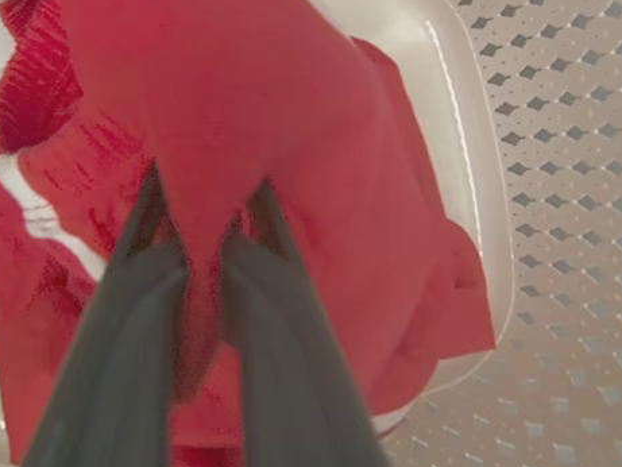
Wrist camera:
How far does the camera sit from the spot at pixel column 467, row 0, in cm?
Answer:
28.0
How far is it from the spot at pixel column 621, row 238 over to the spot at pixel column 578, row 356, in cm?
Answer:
4.9
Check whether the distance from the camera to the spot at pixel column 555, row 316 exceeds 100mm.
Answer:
Yes
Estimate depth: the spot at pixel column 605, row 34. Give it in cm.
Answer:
23.6
